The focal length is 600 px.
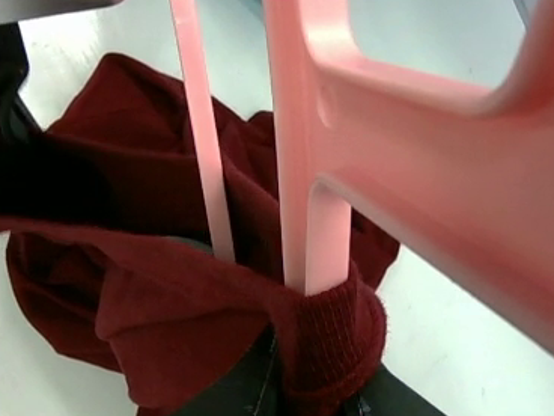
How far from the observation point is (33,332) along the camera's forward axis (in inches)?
15.22

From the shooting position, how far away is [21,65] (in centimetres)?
18.7

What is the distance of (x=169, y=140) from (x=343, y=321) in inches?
11.85

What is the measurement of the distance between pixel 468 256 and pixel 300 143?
3.6 cm

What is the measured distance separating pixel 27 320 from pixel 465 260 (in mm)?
364

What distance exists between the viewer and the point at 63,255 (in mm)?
360

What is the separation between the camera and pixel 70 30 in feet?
1.398

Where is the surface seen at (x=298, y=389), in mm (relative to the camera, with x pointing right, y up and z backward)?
(4, -31, -99)

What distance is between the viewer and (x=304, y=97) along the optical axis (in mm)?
85

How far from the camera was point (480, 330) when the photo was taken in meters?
0.522

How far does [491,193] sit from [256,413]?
0.050 metres

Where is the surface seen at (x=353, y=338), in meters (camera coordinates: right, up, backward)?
(0.013, -0.022, -0.100)

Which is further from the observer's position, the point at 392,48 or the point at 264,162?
the point at 392,48

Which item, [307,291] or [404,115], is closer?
[404,115]

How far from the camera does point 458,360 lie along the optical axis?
508 mm

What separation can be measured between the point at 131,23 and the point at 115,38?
0.018 meters

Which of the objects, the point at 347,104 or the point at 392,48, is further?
the point at 392,48

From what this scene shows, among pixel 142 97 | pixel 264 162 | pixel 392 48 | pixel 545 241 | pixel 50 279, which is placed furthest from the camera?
pixel 392 48

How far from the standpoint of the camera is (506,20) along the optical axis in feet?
1.927

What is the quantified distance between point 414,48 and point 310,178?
0.486m

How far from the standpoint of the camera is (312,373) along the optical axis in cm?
9.8

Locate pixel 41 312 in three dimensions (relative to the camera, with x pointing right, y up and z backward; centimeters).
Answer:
(-14.6, -6.5, -37.2)

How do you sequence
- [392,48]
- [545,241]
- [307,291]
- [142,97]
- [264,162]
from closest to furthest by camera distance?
[545,241] → [307,291] → [142,97] → [264,162] → [392,48]
